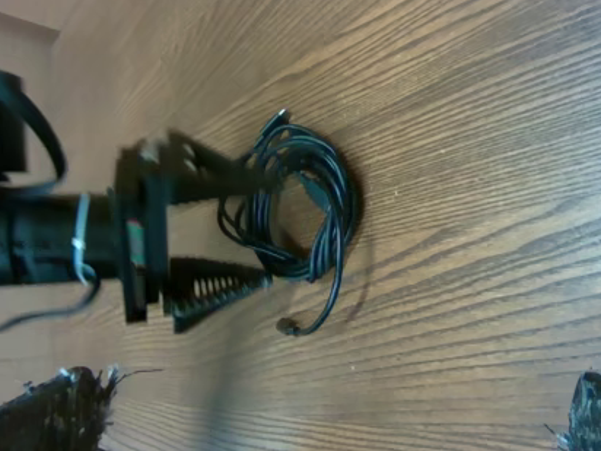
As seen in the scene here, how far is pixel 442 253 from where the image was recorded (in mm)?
280

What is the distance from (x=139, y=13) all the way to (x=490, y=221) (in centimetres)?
57.9

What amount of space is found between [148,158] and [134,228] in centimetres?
4.4

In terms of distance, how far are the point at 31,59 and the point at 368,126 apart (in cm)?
86.7

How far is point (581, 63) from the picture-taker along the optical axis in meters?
0.222

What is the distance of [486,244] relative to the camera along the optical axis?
0.847ft

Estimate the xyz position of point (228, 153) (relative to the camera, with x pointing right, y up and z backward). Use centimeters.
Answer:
(-6.8, 6.9, -46.4)

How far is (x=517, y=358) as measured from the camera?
24.2 centimetres

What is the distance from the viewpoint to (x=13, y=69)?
3.024ft

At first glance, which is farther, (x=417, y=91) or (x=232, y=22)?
(x=232, y=22)

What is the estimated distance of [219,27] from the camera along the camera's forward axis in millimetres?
487

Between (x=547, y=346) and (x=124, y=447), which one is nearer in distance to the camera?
(x=547, y=346)

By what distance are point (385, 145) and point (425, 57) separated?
61mm

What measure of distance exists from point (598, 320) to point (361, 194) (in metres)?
0.168

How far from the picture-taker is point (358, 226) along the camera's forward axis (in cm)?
33.3

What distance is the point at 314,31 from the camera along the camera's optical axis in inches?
14.79

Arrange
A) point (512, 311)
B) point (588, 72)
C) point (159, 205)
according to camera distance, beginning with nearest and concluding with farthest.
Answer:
point (588, 72)
point (512, 311)
point (159, 205)

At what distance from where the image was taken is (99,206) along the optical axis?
0.974 feet

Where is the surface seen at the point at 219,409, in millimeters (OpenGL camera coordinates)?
(-76, -176, -462)

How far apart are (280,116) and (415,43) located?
13.7 centimetres

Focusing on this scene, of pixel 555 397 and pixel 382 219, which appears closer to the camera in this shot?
pixel 555 397

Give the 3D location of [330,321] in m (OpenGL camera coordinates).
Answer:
(0.023, -0.071, -0.351)

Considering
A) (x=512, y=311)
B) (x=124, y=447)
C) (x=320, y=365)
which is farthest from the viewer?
(x=124, y=447)
